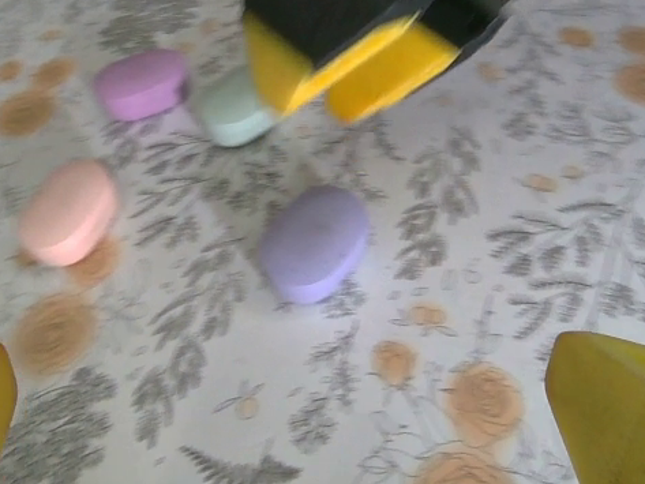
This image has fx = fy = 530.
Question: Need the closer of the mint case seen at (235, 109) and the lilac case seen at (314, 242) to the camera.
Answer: the lilac case

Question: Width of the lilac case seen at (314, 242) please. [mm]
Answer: approximately 59 millimeters

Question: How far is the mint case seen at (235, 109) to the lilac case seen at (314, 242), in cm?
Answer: approximately 9.7 centimeters

